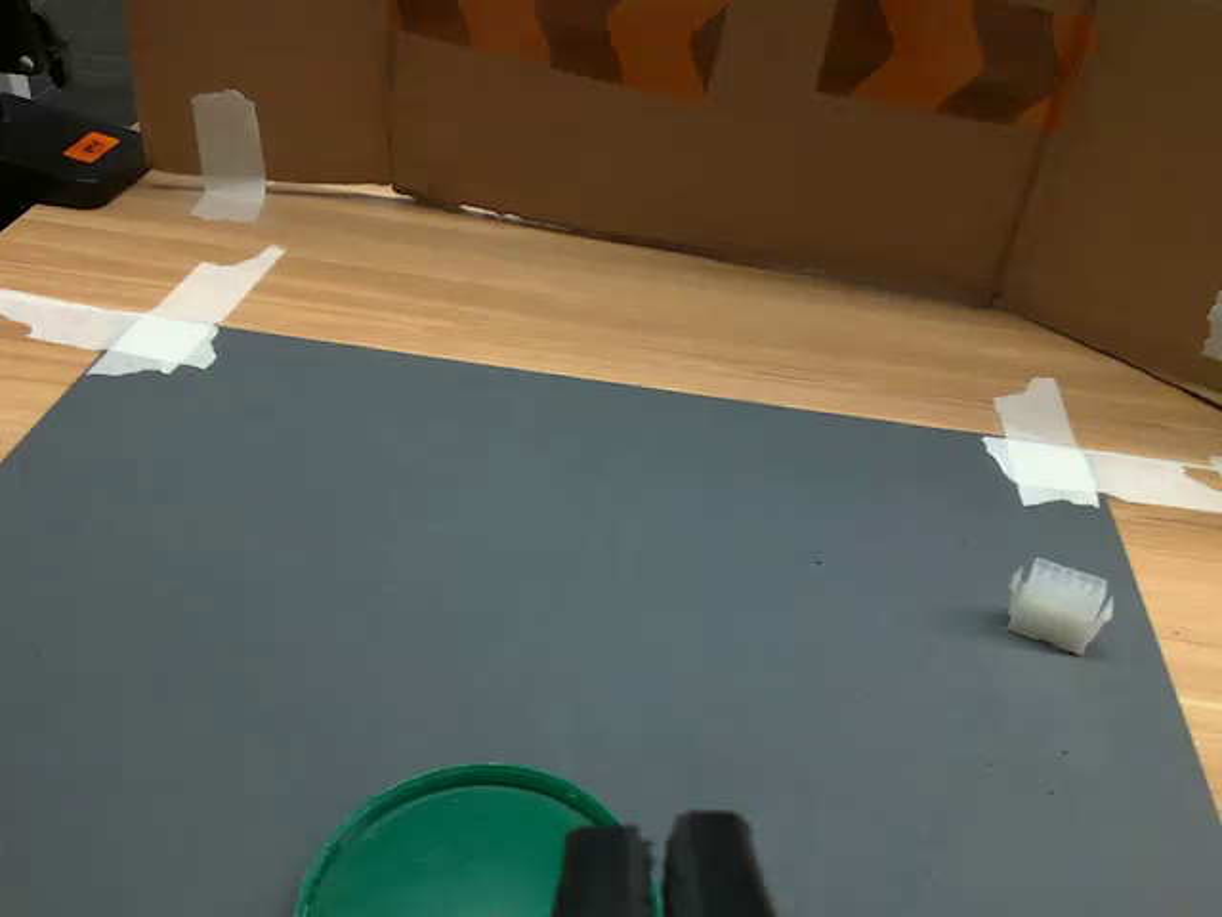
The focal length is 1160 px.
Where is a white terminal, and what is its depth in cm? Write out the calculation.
Position in the image: (1058, 606)
Edges: (1048, 640), (1071, 569)
Apparent span = sqrt((1071 - 1048)^2 + (640 - 569)^2) = 75 px
Physical span: about 2.5 cm
Distance = focal length * physical span / apparent span = 1160 * 2.5 / 75 = 38.7 cm
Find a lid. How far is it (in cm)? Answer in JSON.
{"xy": [464, 841], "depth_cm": 30.1}
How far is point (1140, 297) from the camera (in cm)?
53.1
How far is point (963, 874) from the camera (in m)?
0.311
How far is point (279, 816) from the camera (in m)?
0.306
